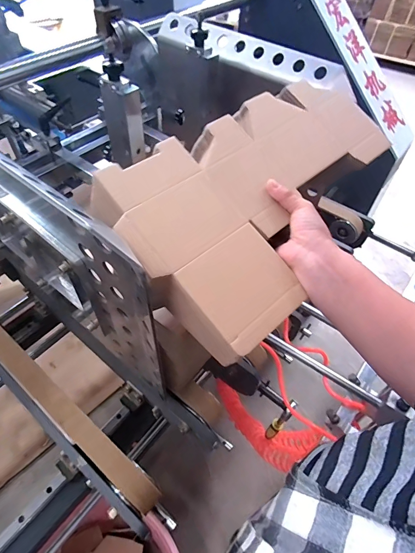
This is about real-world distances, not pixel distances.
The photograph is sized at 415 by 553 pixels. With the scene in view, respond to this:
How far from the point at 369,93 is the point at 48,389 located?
1105 mm

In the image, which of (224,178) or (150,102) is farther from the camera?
(150,102)

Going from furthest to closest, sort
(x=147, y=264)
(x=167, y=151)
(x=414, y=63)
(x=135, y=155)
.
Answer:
(x=414, y=63), (x=135, y=155), (x=167, y=151), (x=147, y=264)

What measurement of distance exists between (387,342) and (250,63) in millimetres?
505

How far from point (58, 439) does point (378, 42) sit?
8.618 ft

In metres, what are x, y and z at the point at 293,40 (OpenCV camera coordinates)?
(0.253, -0.696, 1.000)

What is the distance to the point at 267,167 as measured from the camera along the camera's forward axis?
0.434m

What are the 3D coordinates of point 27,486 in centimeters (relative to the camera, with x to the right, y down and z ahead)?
(-64.4, 74.7, 122.1)

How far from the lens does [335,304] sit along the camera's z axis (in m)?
0.372

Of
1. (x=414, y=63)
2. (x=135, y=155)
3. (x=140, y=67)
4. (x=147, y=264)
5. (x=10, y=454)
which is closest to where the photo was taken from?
(x=147, y=264)

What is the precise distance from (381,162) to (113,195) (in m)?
0.964

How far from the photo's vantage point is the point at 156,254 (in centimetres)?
34.9

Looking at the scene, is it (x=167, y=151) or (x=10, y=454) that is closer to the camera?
(x=167, y=151)

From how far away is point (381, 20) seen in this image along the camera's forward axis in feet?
6.524

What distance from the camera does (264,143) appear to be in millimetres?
443

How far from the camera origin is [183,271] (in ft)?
1.154

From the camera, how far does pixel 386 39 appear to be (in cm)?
204.0

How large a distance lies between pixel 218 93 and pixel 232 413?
0.944m

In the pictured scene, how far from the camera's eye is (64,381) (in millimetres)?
1456

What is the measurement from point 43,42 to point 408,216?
2.346m

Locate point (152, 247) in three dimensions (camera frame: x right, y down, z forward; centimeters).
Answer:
(-5.7, -3.0, 35.0)

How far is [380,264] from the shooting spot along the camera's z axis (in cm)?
166.5

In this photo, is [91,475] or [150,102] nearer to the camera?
[91,475]
